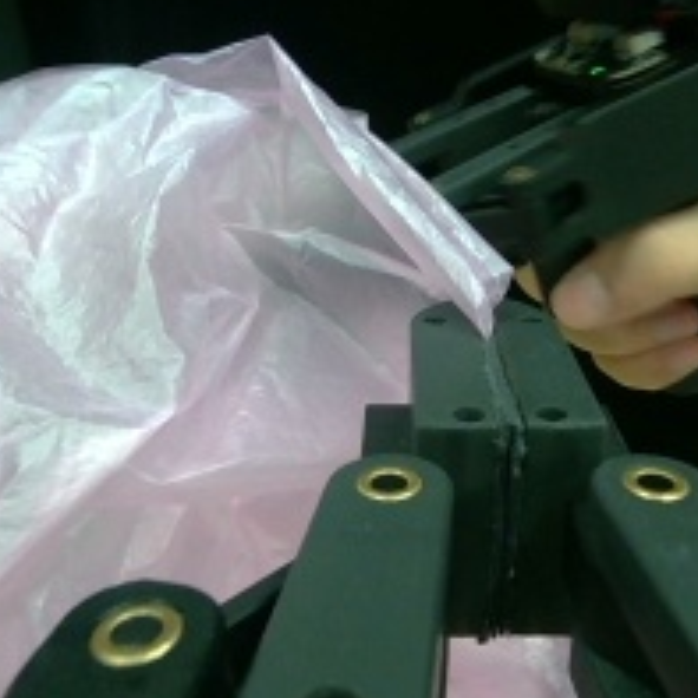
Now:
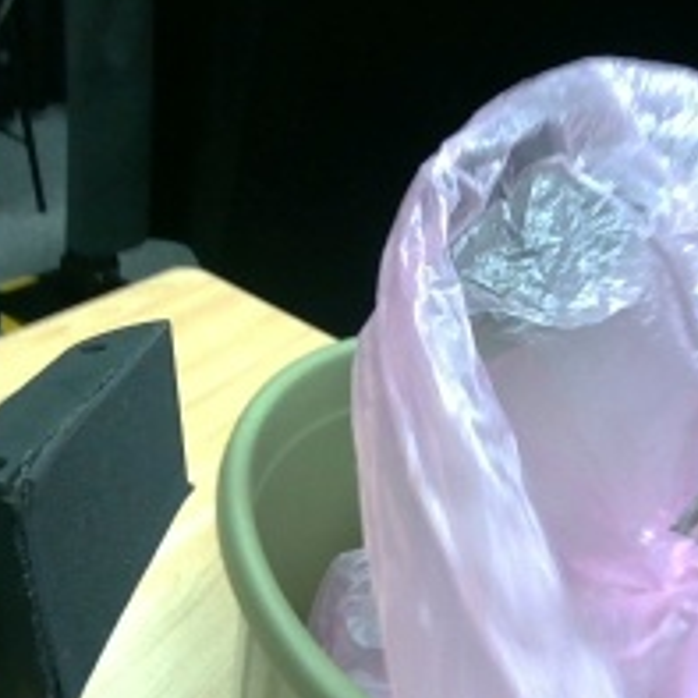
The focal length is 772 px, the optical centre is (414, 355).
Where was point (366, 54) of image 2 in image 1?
out of view
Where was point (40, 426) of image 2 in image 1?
on the gripper
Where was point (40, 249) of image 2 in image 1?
out of view
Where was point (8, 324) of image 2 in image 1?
out of view
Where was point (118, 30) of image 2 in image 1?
out of view
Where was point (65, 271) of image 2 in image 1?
out of view
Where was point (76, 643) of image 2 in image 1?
on the gripper
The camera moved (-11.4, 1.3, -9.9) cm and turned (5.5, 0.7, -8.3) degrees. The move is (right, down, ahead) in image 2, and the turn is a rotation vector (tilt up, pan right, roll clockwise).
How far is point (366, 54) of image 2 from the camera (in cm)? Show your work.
In image 1: out of view, so can't triangulate
Depth ≈ 124.0 cm
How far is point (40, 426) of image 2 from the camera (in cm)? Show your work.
In image 1: it moves with the camera, so can't triangulate
Depth ≈ 7.5 cm
